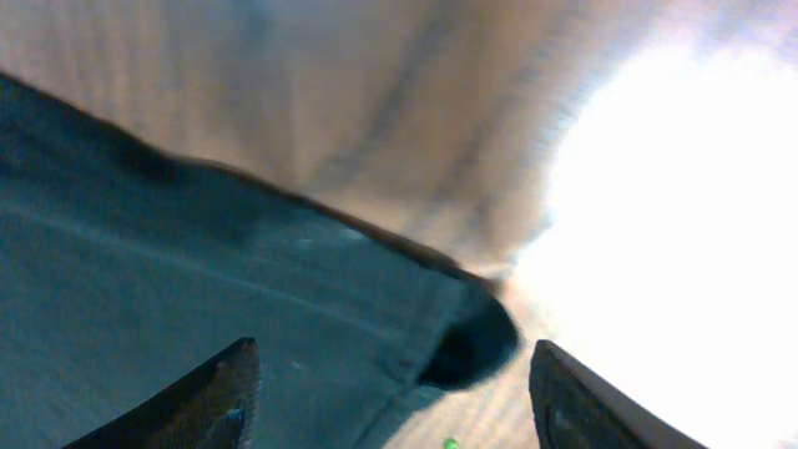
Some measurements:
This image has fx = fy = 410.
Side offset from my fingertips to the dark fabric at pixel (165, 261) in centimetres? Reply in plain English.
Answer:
8.7 centimetres to the left, roughly.
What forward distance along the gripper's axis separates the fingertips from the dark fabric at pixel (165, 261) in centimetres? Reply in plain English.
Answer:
Roughly 5.9 centimetres ahead of the tips.
